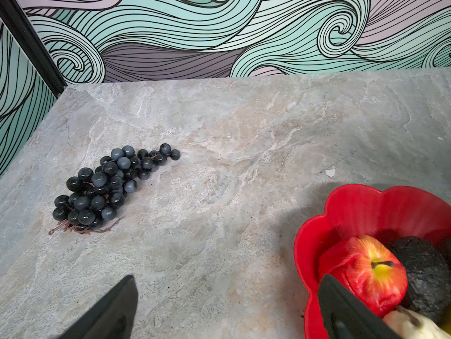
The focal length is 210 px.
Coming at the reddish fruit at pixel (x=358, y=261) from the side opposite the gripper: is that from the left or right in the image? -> right
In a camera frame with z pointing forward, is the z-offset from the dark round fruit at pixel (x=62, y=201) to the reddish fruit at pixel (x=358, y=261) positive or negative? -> negative
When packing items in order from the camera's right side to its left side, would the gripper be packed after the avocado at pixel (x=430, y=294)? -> yes
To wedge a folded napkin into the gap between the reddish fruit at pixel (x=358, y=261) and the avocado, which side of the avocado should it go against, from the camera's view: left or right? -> left
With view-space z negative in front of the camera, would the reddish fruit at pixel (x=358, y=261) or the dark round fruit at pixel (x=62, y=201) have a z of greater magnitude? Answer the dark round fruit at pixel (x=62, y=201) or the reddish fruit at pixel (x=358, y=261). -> the dark round fruit
